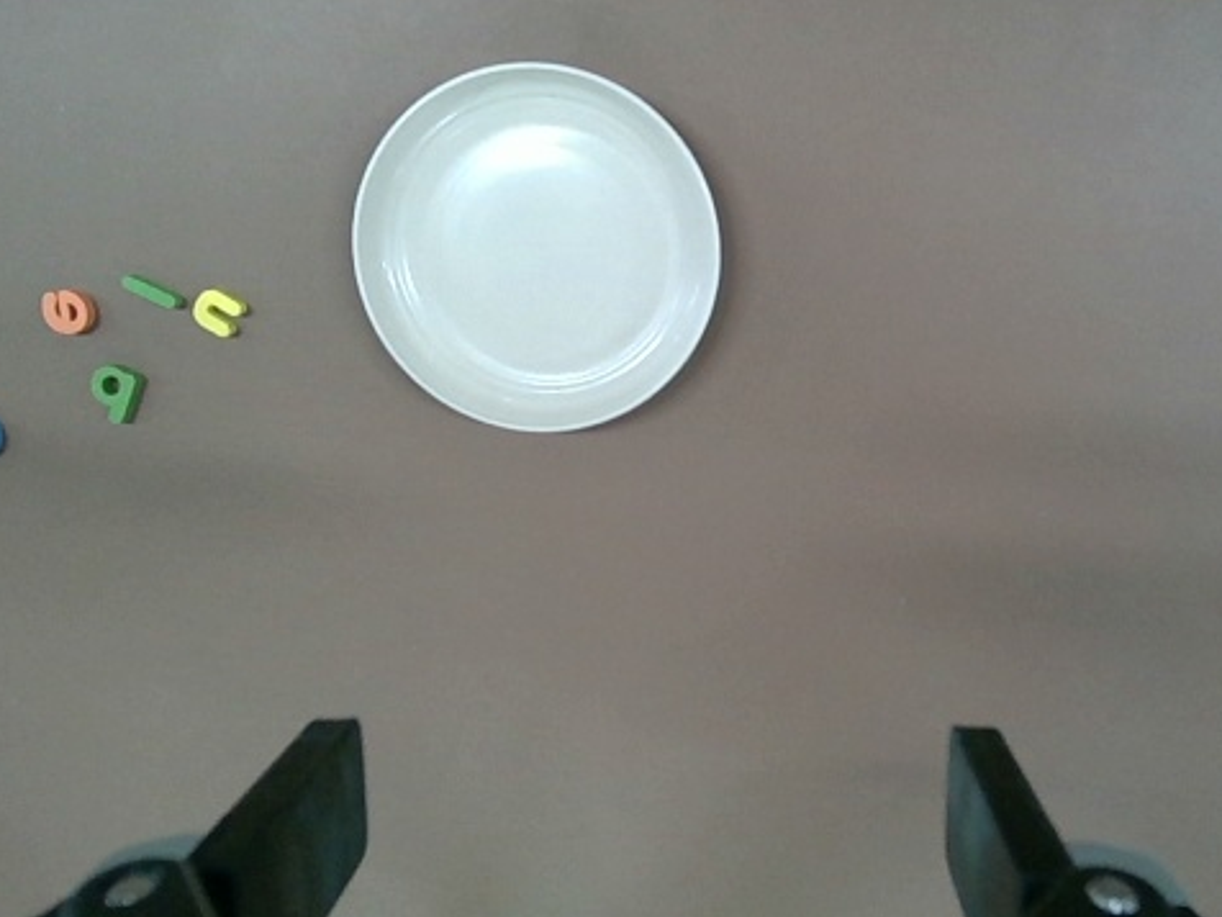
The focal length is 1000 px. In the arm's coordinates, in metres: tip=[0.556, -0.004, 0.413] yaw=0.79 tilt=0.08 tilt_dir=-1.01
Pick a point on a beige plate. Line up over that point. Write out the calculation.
Beige plate: at (537, 245)
Where the gripper would land: (716, 353)
Gap right in the image ≈ -0.099 m
Gap up in the image ≈ 0.063 m
Image right, in the arm's axes = (cos(yaw), sin(yaw)) = (cos(0.79), sin(0.79)) = (0.704, 0.710)
Image up, in the arm's axes = (-sin(yaw), cos(yaw)) = (-0.710, 0.704)
Move = gap right × image right + gap up × image up = -0.099 × (0.704, 0.710) + 0.063 × (-0.710, 0.704) = (-0.114, -0.026) m
New position = tip + move = (0.556, -0.004) + (-0.114, -0.026) = (0.442, -0.030) m
Distance to move = √((-0.114)² + (-0.026)²) = 0.117 m
Lined up to begin with (within 0.02 m)? 0.117 ≥ 0.02, so no
